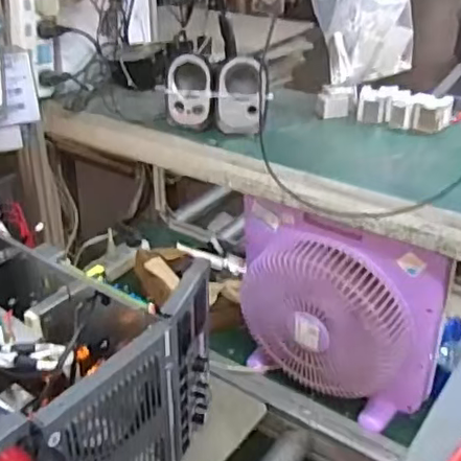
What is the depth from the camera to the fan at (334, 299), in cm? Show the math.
Edge pixels: (241, 290), (438, 353)
True span parallel to the image plane ≈ 31.5 cm
Span in the image = √((438 - 241)² + (353 - 290)²) = 207 px
Focal length ≈ 620 px
Depth = focal length × true span / span in the image = 620 × 31.5 / 207 = 94.3 cm
